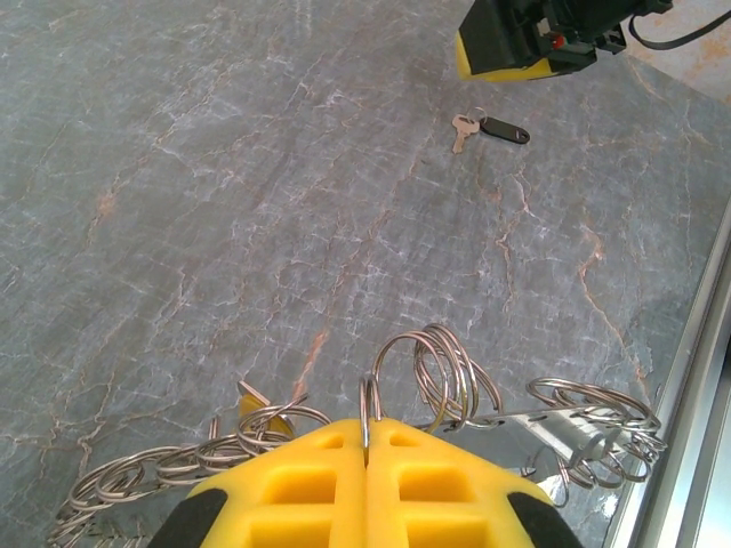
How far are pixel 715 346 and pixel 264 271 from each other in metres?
0.33

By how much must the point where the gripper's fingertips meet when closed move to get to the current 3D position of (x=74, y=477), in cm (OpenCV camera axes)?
(-13.7, 6.2, 11.8)

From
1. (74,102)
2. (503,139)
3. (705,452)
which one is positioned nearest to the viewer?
(705,452)

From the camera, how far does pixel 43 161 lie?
0.30 metres

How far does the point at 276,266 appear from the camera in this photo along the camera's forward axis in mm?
294

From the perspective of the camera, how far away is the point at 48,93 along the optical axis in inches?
13.31

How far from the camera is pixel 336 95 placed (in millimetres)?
397

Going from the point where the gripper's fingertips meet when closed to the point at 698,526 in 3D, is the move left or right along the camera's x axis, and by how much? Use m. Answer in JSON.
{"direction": "right", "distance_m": 0.191}

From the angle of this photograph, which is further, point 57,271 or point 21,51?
point 21,51

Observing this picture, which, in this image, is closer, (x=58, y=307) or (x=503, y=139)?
(x=58, y=307)

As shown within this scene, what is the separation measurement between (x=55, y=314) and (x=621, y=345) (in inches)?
14.15

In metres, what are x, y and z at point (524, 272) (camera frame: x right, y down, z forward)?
(0.121, -0.002, 0.329)

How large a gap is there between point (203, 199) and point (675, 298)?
0.36 m

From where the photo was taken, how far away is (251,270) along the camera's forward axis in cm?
28.9

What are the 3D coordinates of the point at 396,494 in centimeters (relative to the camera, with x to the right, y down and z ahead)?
(0.5, 3.1, 6.4)

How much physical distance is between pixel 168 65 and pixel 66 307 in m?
0.23

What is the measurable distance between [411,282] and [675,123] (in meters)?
0.38

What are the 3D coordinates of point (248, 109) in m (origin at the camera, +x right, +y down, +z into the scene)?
(-0.092, -0.136, 0.368)

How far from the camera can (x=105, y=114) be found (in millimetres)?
337

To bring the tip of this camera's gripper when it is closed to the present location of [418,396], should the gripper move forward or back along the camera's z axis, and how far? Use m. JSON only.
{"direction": "forward", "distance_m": 0.170}

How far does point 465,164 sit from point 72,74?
0.33m

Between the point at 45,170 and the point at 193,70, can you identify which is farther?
the point at 193,70

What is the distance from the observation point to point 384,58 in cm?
44.1

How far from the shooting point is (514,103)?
441 mm

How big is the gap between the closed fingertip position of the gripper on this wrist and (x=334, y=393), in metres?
0.17

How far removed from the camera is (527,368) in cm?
28.7

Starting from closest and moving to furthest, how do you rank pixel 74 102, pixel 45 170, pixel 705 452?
pixel 705 452, pixel 45 170, pixel 74 102
